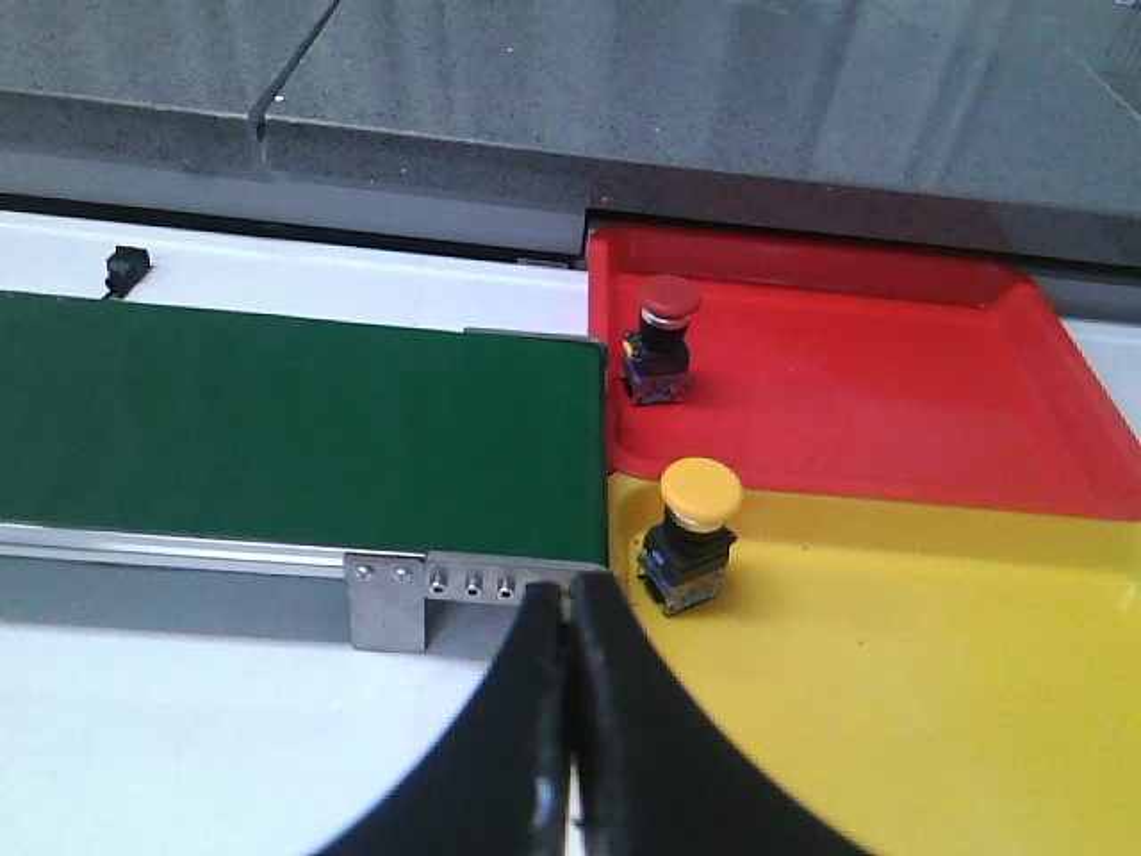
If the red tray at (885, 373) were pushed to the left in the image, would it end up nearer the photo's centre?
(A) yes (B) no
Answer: A
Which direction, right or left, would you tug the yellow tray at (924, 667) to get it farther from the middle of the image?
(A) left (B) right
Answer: B
